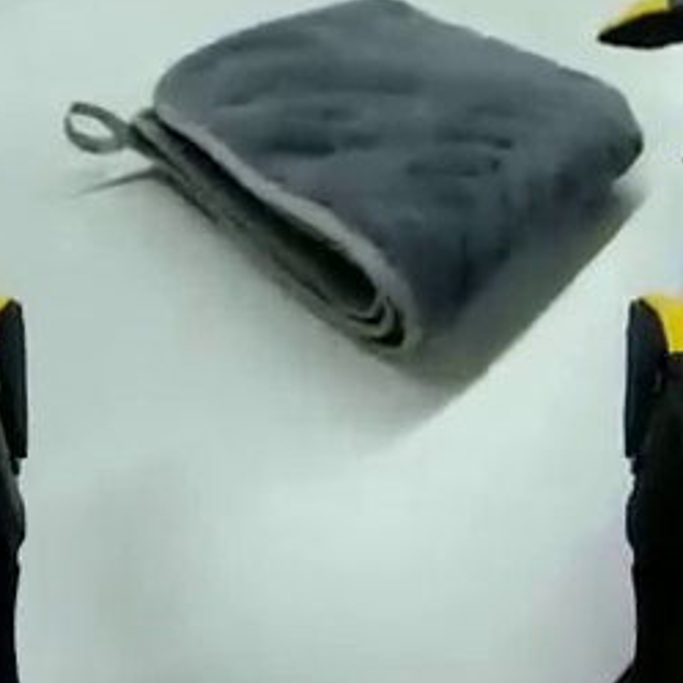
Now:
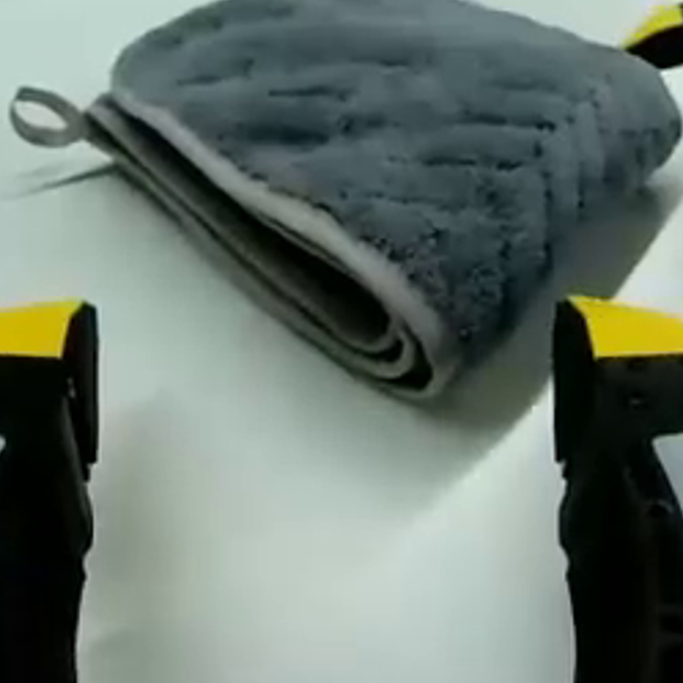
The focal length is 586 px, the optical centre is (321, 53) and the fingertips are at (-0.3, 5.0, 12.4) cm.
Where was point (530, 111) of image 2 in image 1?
[497, 132]
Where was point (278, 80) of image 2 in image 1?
[294, 103]
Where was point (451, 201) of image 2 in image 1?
[427, 201]
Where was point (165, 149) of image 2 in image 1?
[201, 157]
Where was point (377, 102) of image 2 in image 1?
[375, 123]
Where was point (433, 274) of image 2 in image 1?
[409, 257]
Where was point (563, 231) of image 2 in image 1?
[517, 227]
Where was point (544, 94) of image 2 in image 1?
[510, 119]
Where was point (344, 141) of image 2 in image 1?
[345, 153]
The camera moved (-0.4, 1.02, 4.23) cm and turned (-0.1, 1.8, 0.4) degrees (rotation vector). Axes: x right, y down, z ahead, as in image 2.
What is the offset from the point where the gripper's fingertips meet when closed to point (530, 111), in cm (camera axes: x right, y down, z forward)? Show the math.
Match in image 1: (497, 132)
Lens distortion: small
Without the rotation = (497, 132) rotated by (0.1, -1.8, -0.4) degrees = (478, 129)
Parallax in x = 478 - 530 = -52 px
Pixels from centre = 478 - 321 = 157 px
Depth = (focal length × move right - pixels from centre × move ahead) / parallax = (586 × (-0.4) - 157 × 4.23) / (-52) = (-234.4 - 664.11) / (-52) = -898.51 / (-52) = 17.3 cm
Right of the camera ≈ 6.5 cm
Down from the camera ≈ 1.8 cm
From the fingertips = (right, down, depth) - fingertips = (6.5, 1.8, 17.3) - (-0.3, 5.0, 12.4) = (6.8, -3.2, 4.9) cm
Between the fingers? no
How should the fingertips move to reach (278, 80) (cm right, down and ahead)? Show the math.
Match in image 1: (294, 103)
Lens distortion: small
Without the rotation = (294, 103) rotated by (0.1, -1.8, -0.4) degrees = (276, 102)
Parallax in y = 102 - 80 = 22 px
Pixels from centre = 102 - 53 = 49 px
Depth = (focal length × move down - pixels from centre × move ahead) / parallax = (586 × 1.02 - 49 × 4.23) / 22 = (597.72 - 207.27) / 22 = 390.45 / 22 = 17.7 cm
Right of the camera = (x - centre x) × depth / focal length = (278 - 321) × 17.7 / 586 = -1.3 cm
Down from the camera = (y - centre y) × depth / focal length = (80 - 53) × 17.7 / 586 = 0.8 cm
From the fingertips = (right, down, depth) - fingertips = (-1.3, 0.8, 17.7) - (-0.3, 5.0, 12.4) = (-1.0, -4.2, 5.3) cm
Between the fingers? no
